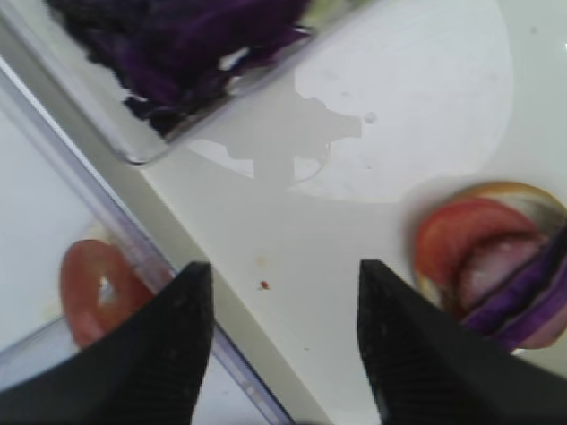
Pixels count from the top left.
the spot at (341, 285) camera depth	25.6 centimetres
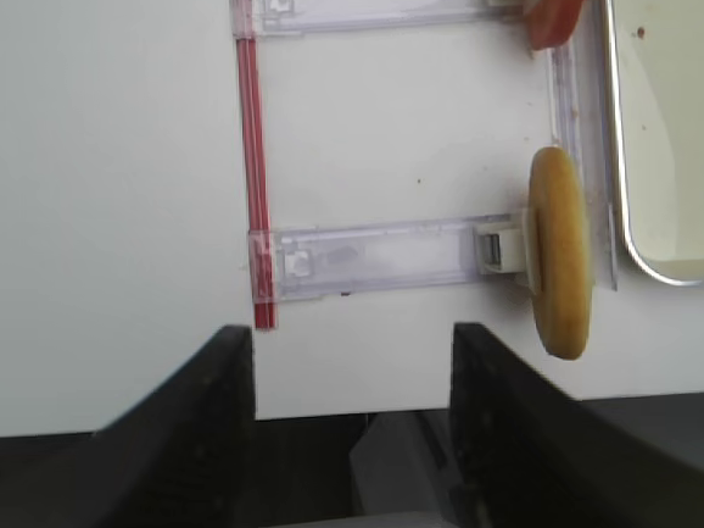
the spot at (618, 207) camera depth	30.6 centimetres
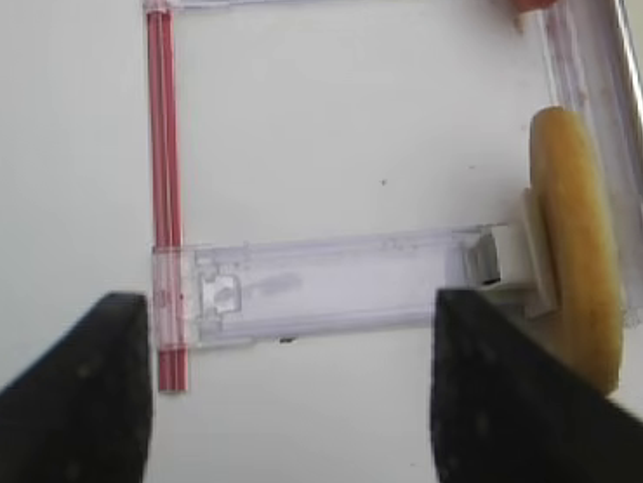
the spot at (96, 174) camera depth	33.9 centimetres
